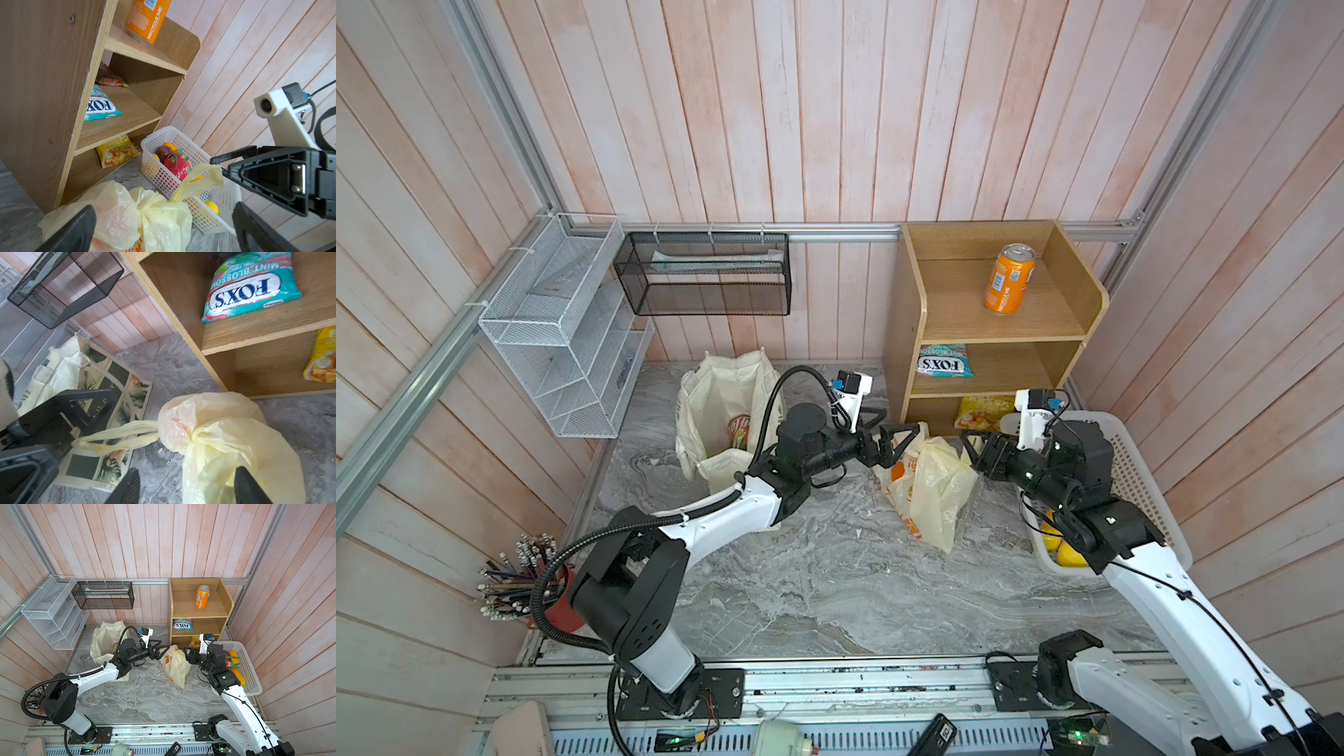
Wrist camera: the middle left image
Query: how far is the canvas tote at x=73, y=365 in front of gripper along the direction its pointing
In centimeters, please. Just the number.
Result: 34.0
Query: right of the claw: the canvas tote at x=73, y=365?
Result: No.
